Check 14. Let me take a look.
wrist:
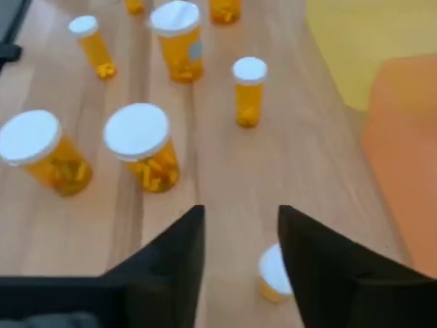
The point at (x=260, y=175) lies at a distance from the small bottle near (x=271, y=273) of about 11 cm.
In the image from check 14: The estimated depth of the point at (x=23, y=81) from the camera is 34 cm.
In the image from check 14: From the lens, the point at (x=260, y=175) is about 25 cm away.
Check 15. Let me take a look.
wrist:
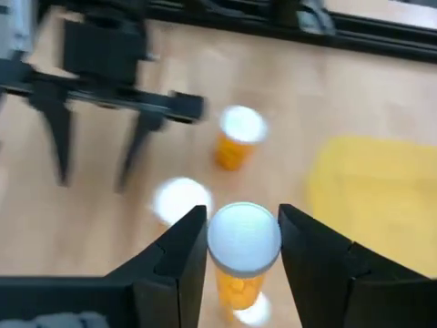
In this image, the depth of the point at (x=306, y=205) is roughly 34 cm.
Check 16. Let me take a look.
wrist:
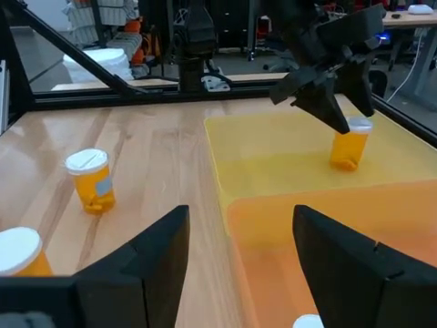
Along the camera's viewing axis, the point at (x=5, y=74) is 55 cm out.
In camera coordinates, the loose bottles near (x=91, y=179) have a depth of 32 cm.
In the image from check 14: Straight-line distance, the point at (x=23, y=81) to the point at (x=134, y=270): 37 cm.
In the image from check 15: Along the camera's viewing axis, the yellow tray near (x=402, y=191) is 37 cm out.
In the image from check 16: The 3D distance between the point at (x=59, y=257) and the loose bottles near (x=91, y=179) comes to 8 cm.
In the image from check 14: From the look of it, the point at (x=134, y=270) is 6 cm from the camera.
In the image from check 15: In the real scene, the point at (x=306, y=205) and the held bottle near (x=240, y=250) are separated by 26 cm, point to point.
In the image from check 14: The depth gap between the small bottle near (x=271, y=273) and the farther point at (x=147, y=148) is 4 cm.
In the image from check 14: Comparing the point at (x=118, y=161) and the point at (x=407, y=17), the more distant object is the point at (x=407, y=17).
